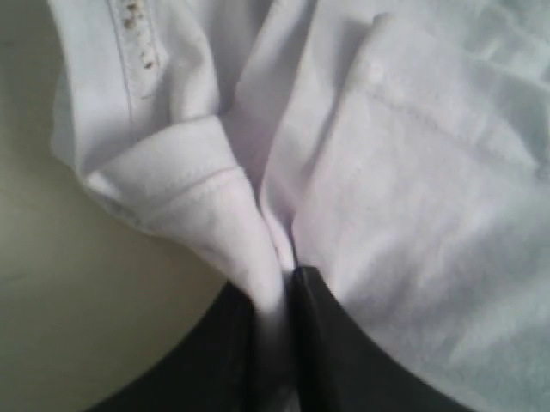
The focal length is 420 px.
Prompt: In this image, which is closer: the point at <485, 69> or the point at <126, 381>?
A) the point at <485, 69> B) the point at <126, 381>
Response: B) the point at <126, 381>

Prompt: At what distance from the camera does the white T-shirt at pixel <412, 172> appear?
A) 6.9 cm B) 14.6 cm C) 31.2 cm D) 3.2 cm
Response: B) 14.6 cm

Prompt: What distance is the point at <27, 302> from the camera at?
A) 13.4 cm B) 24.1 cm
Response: A) 13.4 cm

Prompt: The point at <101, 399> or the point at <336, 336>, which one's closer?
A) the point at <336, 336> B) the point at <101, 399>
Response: A) the point at <336, 336>

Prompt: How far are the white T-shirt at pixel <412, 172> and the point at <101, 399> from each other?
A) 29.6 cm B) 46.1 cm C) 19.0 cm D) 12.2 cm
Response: D) 12.2 cm

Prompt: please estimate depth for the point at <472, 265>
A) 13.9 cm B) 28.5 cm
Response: A) 13.9 cm

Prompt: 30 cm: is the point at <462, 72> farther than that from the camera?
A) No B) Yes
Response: A) No

